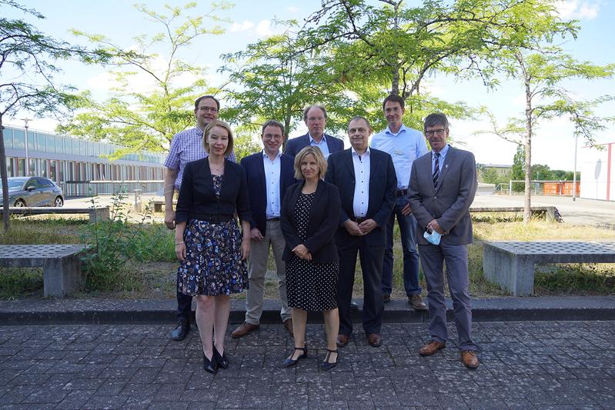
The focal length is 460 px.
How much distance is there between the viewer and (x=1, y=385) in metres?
3.55

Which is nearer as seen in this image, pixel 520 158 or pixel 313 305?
pixel 313 305

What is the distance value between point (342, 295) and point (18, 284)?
4.24 m

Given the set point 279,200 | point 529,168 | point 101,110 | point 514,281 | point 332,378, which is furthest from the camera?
point 101,110

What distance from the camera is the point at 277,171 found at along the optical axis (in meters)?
4.67

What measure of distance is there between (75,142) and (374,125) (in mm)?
39980

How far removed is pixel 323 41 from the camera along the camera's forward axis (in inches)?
330

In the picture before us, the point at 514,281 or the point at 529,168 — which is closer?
the point at 514,281

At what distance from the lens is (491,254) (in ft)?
20.5

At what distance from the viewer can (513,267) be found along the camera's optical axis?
18.7ft

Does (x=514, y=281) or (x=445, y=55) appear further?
(x=445, y=55)

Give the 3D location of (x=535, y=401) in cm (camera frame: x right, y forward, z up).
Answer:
(163, 329, -141)

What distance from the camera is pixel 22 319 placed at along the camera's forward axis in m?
5.02

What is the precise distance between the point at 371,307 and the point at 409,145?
184 cm

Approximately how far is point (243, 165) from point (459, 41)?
5.07 metres

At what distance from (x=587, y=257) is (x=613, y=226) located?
9444 millimetres

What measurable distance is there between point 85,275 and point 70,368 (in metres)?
2.30

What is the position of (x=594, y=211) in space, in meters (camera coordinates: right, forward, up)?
(13.72, 22.02, -0.33)

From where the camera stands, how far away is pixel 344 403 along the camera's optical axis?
330 centimetres

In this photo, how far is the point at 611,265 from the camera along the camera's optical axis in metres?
6.99

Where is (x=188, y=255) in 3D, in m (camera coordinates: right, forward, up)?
(-1.00, 3.89, -0.42)

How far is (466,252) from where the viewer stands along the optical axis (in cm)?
422

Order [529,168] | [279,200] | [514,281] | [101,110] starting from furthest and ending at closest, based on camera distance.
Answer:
[101,110] > [529,168] > [514,281] > [279,200]
